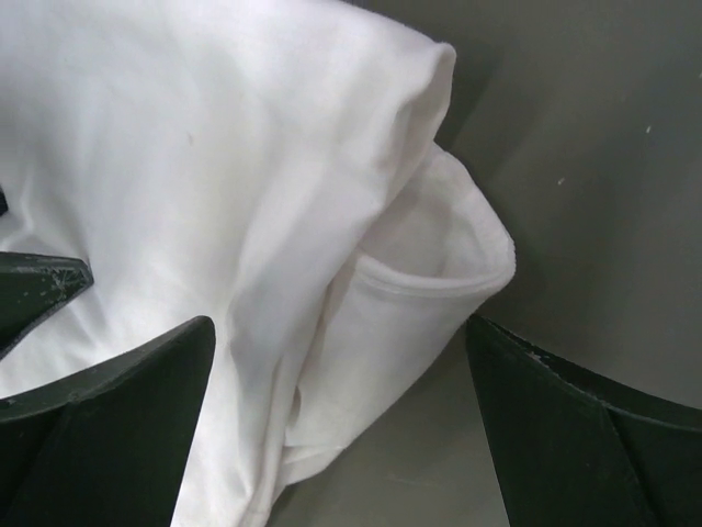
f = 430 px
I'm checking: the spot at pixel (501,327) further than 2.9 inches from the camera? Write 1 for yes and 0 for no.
1
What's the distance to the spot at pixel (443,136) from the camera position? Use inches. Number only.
5.6
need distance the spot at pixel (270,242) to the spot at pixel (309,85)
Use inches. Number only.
1.9
